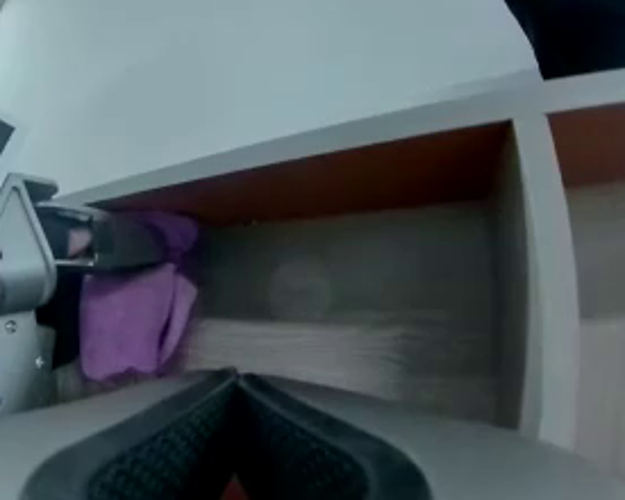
hey which is further back, the cloth near <132, 312> or the grey wood shelf near <373, 289>
Answer:
the grey wood shelf
Identify the one closer to the camera: the point at <112, 178> or the white divider near <544, 267>.
Answer:
the white divider near <544, 267>
So how far away from us is the point at <128, 26> in this picture? Round it.
Answer:
17 inches
what is the distance from camera to the point at <196, 92> minus the distance to the point at <162, 217>
Round it.
Answer:
5 inches
Looking at this photo, what's the depth of the point at <551, 160>? Round it.
Answer:
4 inches
For this image, determine the depth of the point at <160, 164>. Round it.
Answer:
14 inches
How far is the point at <387, 173> from where the picture was taken? Round it.
Answer:
7 inches
